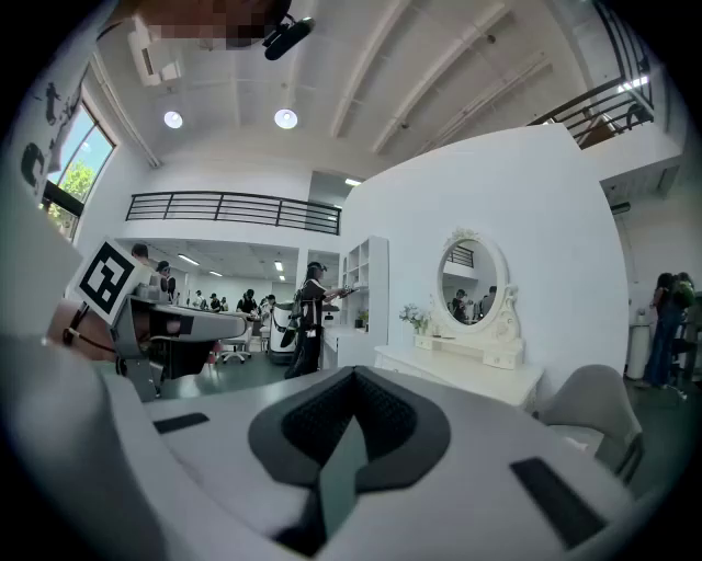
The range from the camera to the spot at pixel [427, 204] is 1.35 m.
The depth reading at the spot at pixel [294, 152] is 3.83 m.
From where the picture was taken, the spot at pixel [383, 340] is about 1.78 m away.
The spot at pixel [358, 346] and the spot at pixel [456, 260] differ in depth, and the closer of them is the spot at pixel [456, 260].
